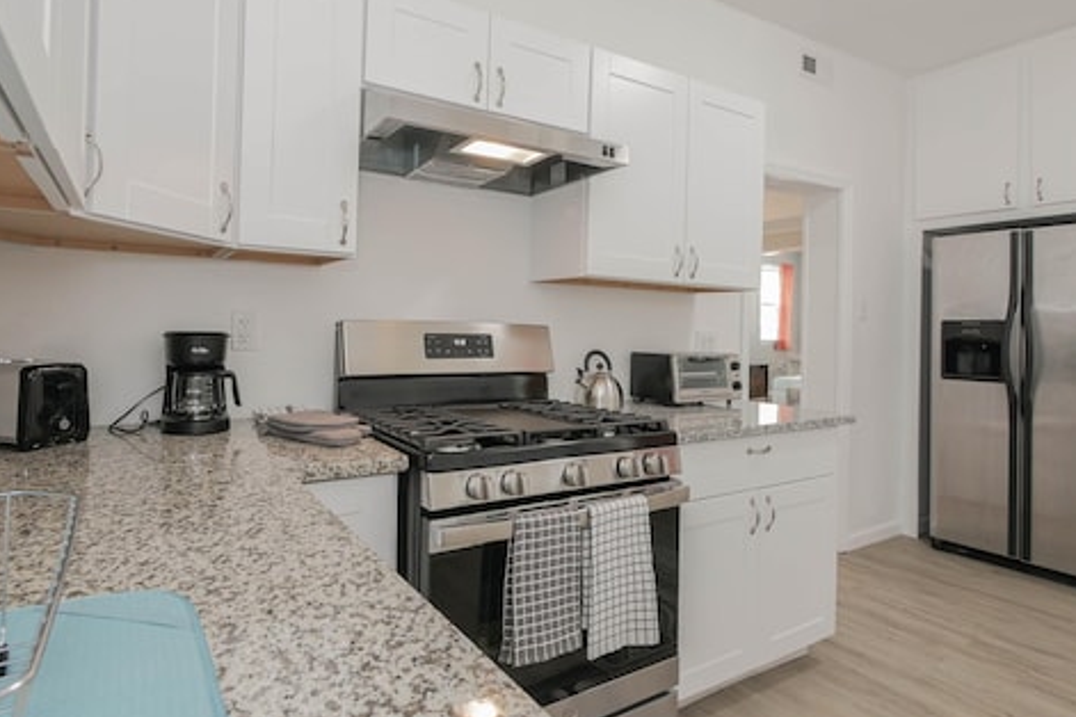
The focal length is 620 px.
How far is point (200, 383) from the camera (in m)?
1.683
